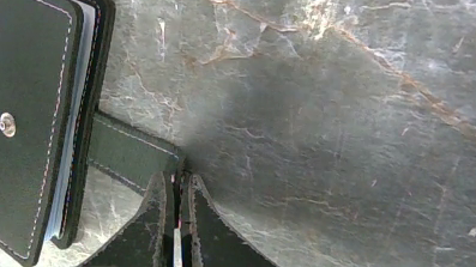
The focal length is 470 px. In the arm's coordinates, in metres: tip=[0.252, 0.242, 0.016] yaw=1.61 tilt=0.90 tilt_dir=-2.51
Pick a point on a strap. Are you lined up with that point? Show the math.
Strap: at (130, 155)
Spot straight below the gripper: (189, 180)
Error right in the picture ≈ -0.024 m
Error up in the picture ≈ 0.005 m
Picture right, in the arm's axes = (cos(yaw), sin(yaw)) = (cos(1.61), sin(1.61)) = (-0.039, 0.999)
Picture up, in the arm's axes = (-sin(yaw), cos(yaw)) = (-0.999, -0.039)
Move = error right × picture right + error up × picture up = -0.024 × (-0.039, 0.999) + 0.005 × (-0.999, -0.039) = (-0.004, -0.024) m
Target = tip + move = (0.252, 0.242) + (-0.004, -0.024) = (0.248, 0.218) m
Distance to move = √((-0.004)² + (-0.024)²) = 0.024 m
Lined up (within 0.02 m)? 0.024 ≥ 0.02, so no
